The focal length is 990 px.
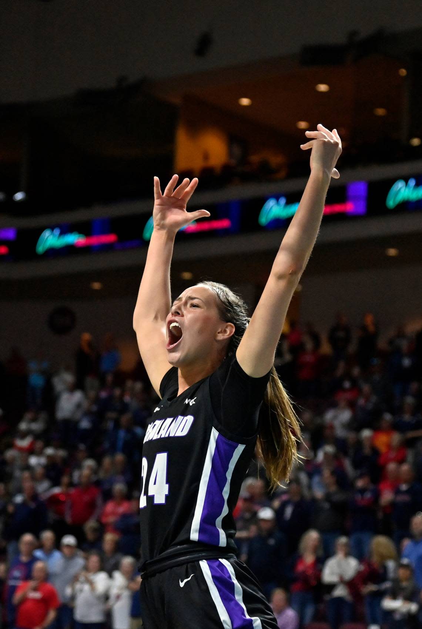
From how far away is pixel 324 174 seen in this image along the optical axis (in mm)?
3357

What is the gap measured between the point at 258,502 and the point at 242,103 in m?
14.4

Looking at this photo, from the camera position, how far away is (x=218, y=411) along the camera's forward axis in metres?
3.43

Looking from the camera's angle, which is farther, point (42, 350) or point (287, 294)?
point (42, 350)

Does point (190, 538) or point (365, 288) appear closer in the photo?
point (190, 538)

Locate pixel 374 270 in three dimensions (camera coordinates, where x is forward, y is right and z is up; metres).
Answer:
(23.45, 3.86, 1.04)

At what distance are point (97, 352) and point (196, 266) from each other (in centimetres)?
320

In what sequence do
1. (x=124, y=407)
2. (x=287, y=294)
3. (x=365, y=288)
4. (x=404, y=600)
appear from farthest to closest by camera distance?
(x=365, y=288)
(x=124, y=407)
(x=404, y=600)
(x=287, y=294)

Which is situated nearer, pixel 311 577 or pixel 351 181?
pixel 311 577

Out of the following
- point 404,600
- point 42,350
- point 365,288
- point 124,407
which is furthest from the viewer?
point 42,350

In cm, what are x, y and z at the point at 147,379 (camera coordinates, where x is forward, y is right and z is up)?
(2261, -146, -149)

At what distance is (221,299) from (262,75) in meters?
20.4

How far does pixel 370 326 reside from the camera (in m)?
19.5

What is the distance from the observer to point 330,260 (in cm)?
2255

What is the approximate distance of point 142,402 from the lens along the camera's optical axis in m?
19.5

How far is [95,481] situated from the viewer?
16.5 meters

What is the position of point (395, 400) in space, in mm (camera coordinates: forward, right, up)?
(16875, 3140, -1461)

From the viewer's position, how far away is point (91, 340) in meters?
26.0

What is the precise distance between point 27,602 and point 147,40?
51.2ft

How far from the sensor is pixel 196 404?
3.48 m

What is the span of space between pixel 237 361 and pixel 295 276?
352 mm

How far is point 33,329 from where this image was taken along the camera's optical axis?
28531 millimetres

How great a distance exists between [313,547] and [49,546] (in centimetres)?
410
